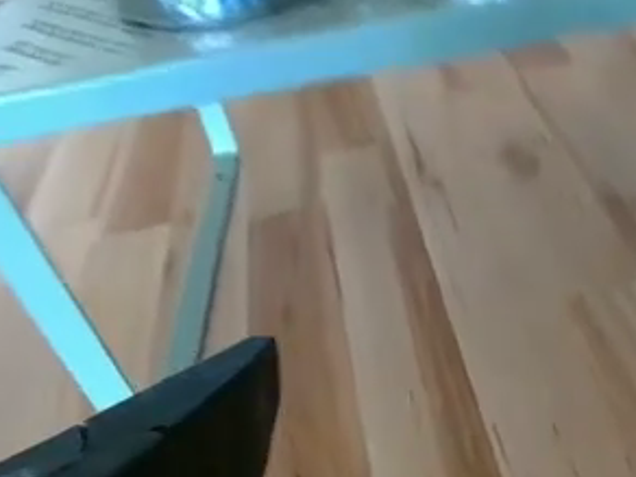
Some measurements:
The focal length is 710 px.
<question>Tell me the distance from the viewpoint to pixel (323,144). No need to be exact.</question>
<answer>approximately 44 cm</answer>
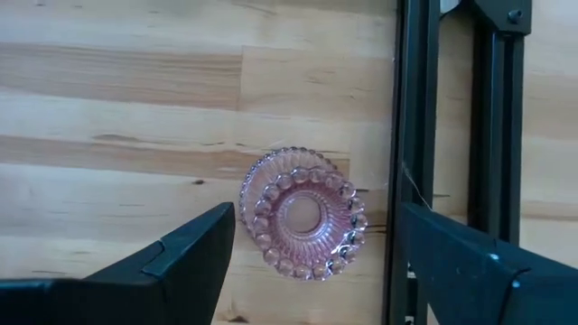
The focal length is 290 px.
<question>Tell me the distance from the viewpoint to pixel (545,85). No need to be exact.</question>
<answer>approximately 19 cm</answer>
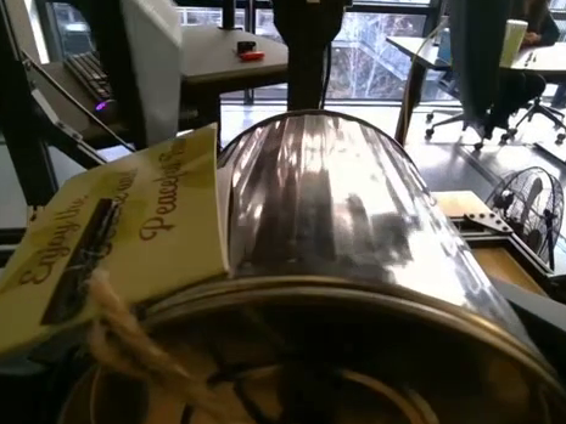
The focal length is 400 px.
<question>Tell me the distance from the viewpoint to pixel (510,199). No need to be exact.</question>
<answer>approximately 170 cm</answer>
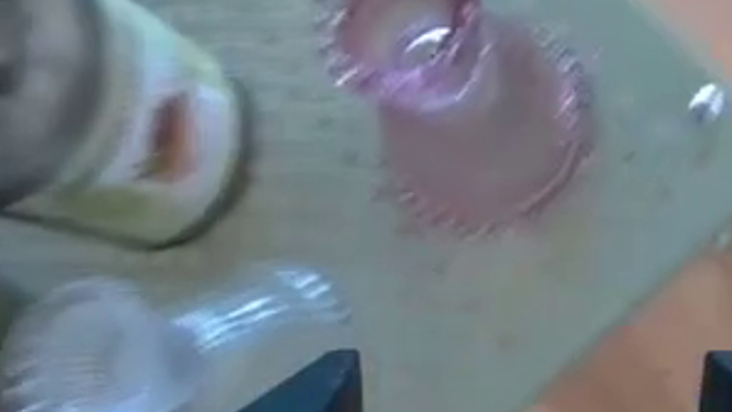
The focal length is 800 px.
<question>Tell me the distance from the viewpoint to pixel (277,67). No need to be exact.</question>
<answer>approximately 29 cm</answer>
